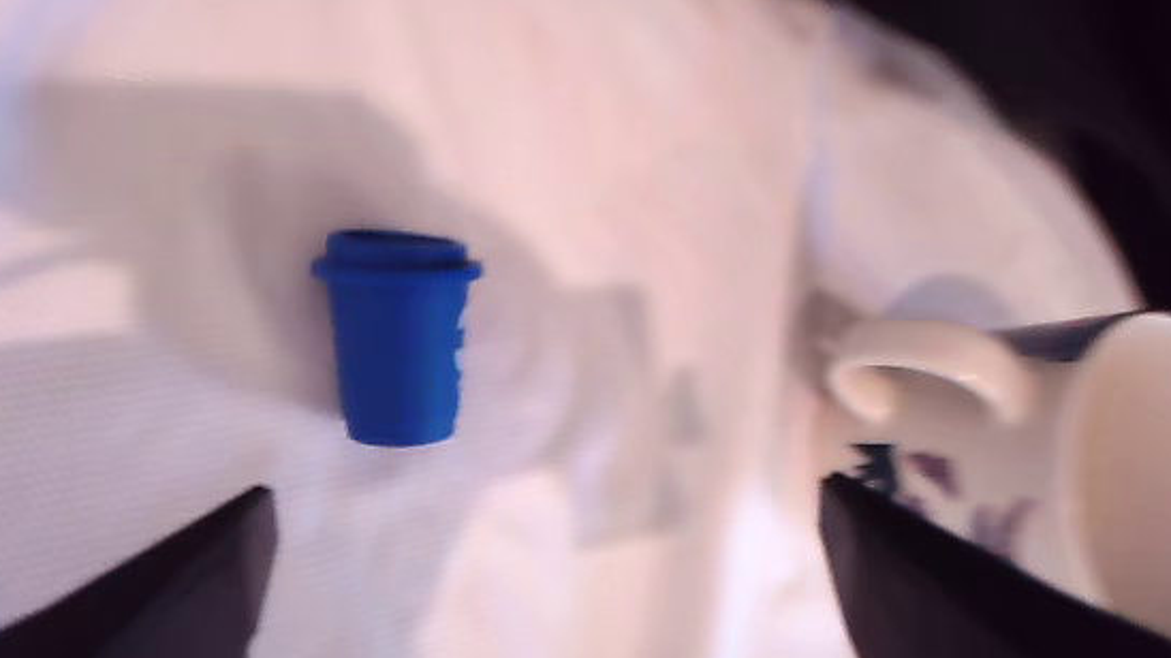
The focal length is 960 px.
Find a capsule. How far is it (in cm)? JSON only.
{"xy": [398, 336], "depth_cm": 20.1}
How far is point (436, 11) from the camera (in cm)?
24.5
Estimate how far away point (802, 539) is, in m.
0.282
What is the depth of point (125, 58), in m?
0.203
